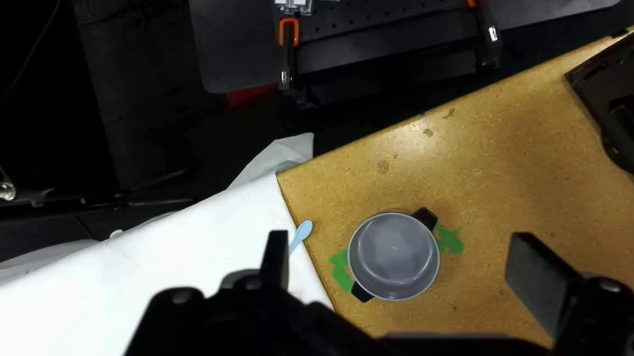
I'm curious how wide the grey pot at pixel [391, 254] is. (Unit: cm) I'd estimate 13.1 cm.
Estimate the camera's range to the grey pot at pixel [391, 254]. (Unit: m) Close to 0.613 m.
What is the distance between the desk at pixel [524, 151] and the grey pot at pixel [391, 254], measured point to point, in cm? About 23.8 cm.
